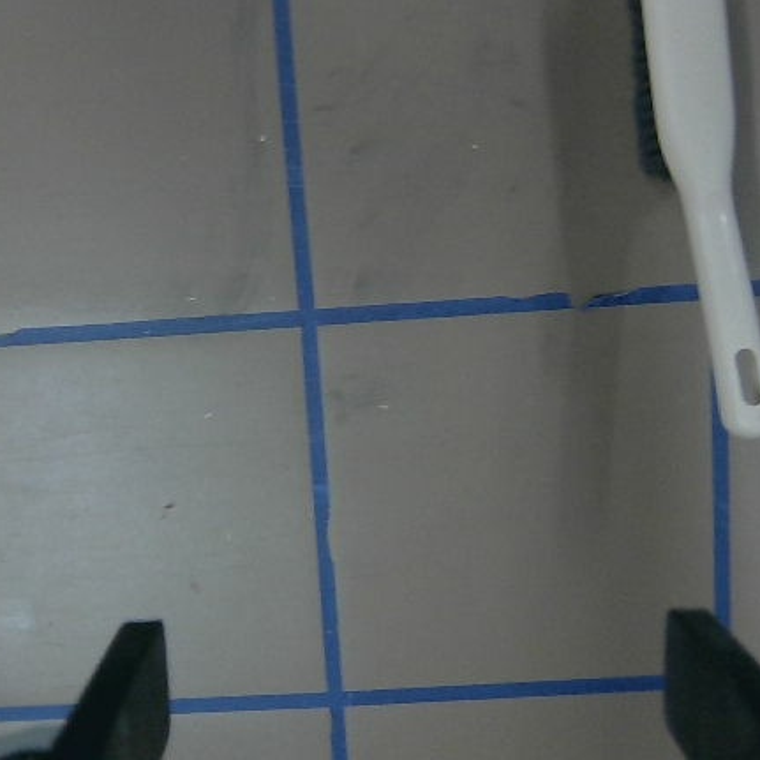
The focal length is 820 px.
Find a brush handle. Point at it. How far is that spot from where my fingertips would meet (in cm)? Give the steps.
Where the fingertips would meet: pixel (410, 634), depth: about 16.0 cm
Brush handle: pixel (746, 402), depth: about 39.2 cm
Forward = object depth - fingertip depth = 39.2 - 16.0 = 23.2 cm
Right of the fingertips: about 17.9 cm
Down from the fingertips: about -2.7 cm
Straight-line distance = sqrt(forward^2 + right^2 + down^2) = sqrt(23.2^2 + 17.9^2 + (-2.7)^2) = 29.4 cm
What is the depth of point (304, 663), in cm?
50.5
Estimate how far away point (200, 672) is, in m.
0.51
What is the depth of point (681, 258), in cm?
47.0
